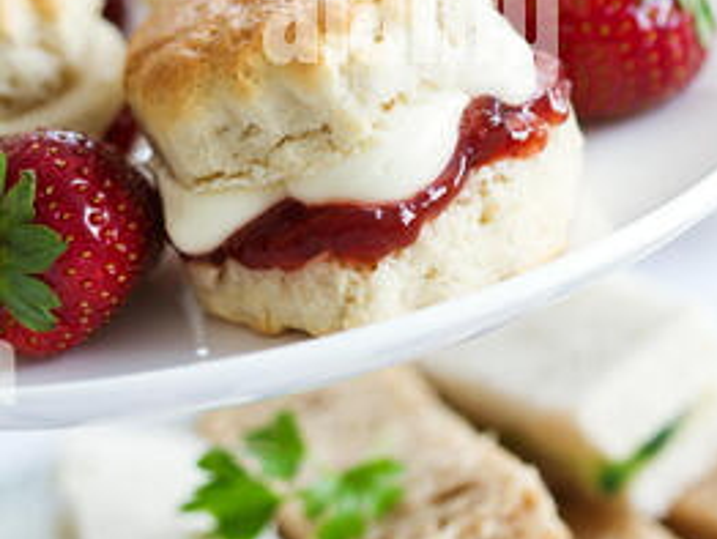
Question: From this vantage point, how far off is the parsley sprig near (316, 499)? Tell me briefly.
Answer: The z-distance from the camera to the parsley sprig near (316, 499) is 44.9 cm.

